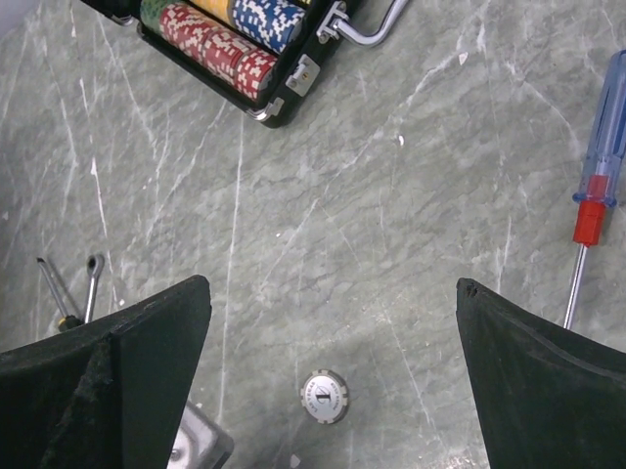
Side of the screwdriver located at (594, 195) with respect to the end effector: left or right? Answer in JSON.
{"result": "right"}

